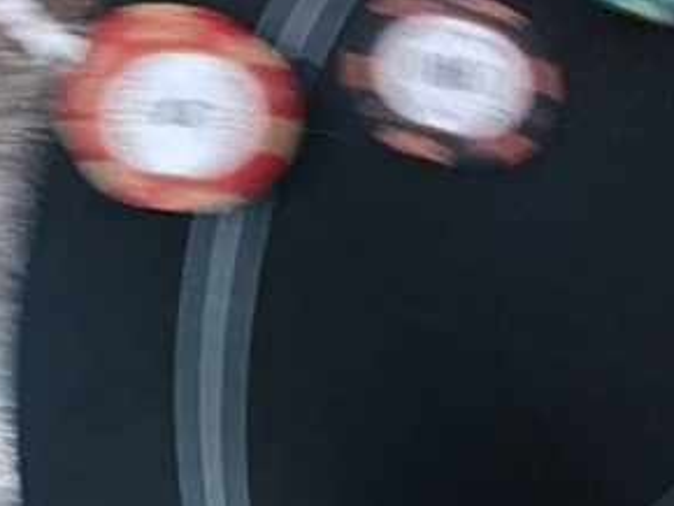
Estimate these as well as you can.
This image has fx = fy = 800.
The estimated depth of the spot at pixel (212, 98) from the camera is 6 in.
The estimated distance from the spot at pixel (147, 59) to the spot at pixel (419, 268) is 3 in.
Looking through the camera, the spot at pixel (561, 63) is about 7 in away.
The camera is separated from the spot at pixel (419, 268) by 6 in.
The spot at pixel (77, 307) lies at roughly 6 in from the camera.
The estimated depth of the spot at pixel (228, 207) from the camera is 7 in.
